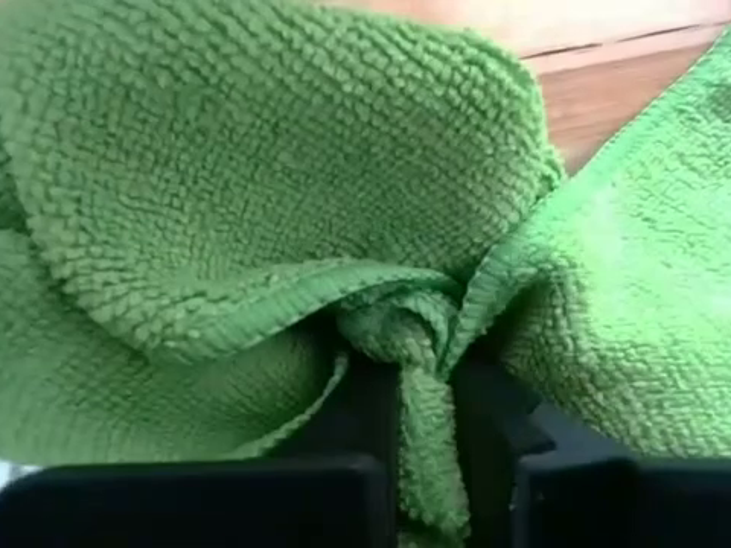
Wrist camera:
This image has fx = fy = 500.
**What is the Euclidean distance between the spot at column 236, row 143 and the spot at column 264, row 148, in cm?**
Close to 0.5 centimeters.

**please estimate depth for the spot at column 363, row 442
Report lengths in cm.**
6.2 centimeters, roughly.

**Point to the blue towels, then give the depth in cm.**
I can't spot any blue towels.

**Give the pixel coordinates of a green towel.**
column 408, row 338

